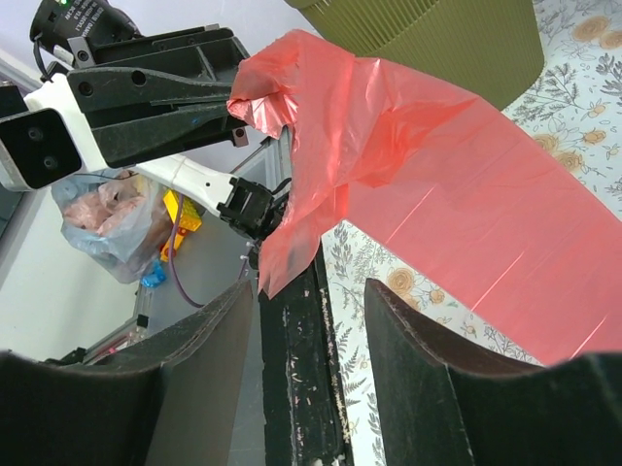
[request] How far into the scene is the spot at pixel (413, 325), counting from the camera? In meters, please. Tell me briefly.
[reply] The spot at pixel (413, 325) sits 0.097 m from the camera.
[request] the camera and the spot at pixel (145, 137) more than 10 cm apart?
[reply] yes
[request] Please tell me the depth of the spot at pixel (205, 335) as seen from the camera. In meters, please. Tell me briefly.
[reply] The spot at pixel (205, 335) sits 0.089 m from the camera.
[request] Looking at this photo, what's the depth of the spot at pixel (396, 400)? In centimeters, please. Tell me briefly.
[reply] From the lens, the spot at pixel (396, 400) is about 9.6 cm away.
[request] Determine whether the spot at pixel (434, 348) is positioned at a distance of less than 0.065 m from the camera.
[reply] no
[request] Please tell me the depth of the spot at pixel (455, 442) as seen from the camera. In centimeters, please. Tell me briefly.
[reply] The camera is separated from the spot at pixel (455, 442) by 6.1 cm.
